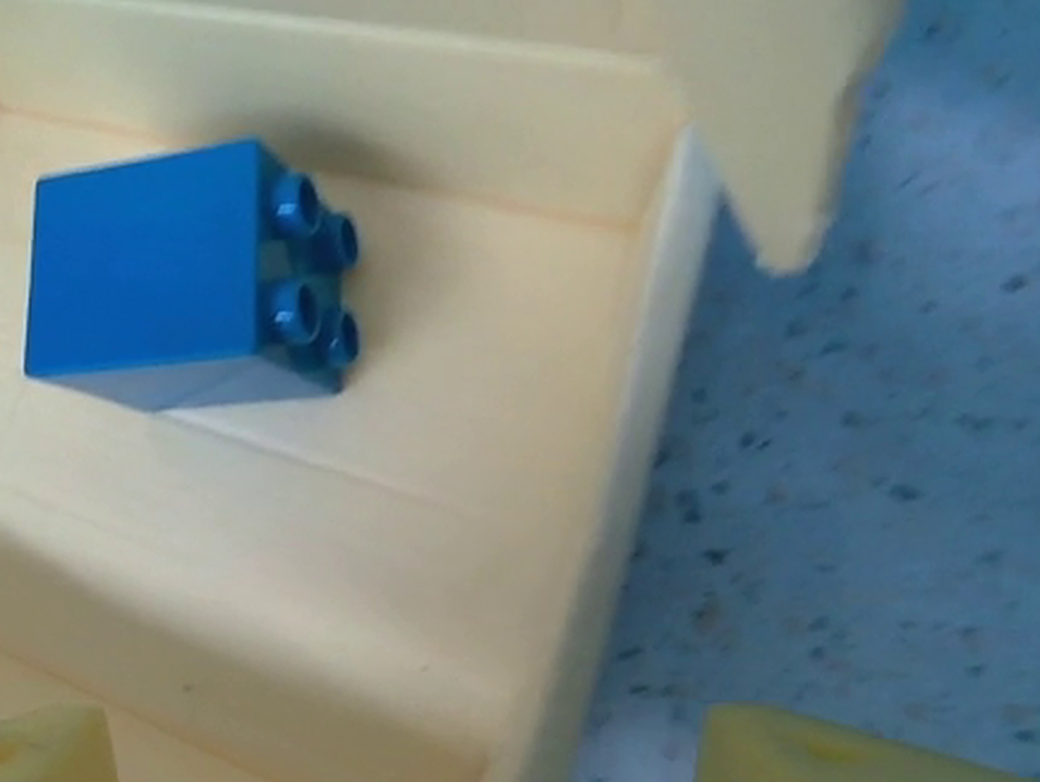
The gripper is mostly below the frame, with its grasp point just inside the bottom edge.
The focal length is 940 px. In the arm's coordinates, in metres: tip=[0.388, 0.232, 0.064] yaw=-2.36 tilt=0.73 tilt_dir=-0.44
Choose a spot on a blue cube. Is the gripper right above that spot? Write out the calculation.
Blue cube: pixel (185, 272)
Where the gripper would land: (503, 704)
Offset right in the image: about -0.036 m
Offset up in the image: about 0.060 m
Image right, in the arm's axes = (cos(yaw), sin(yaw)) = (cos(-2.36), sin(-2.36)) = (-0.710, -0.704)
Image up, in the arm's axes = (-sin(yaw), cos(yaw)) = (0.704, -0.710)
Move = offset right * image right + offset up * image up = -0.036 * (-0.710, -0.704) + 0.060 * (0.704, -0.710) = (0.068, -0.017) m
New position = tip + move = (0.388, 0.232) + (0.068, -0.017) = (0.456, 0.215) m
Length of the move = sqrt(0.068^2 + (-0.017)^2) = 0.070 m
Lined up (within 0.02 m)? 0.070 >= 0.02, so no
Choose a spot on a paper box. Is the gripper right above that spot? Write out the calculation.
Paper box: pixel (521, 32)
Where the gripper would land: (503, 704)
Offset right in the image: about 0.015 m
Offset up in the image: about 0.078 m
Image right, in the arm's axes = (cos(yaw), sin(yaw)) = (cos(-2.36), sin(-2.36)) = (-0.710, -0.704)
Image up, in the arm's axes = (-sin(yaw), cos(yaw)) = (0.704, -0.710)
Move = offset right * image right + offset up * image up = 0.015 * (-0.710, -0.704) + 0.078 * (0.704, -0.710) = (0.044, -0.066) m
New position = tip + move = (0.388, 0.232) + (0.044, -0.066) = (0.432, 0.166) m
Length of the move = sqrt(0.044^2 + (-0.066)^2) = 0.079 m
Lined up (within 0.02 m)? 0.079 >= 0.02, so no
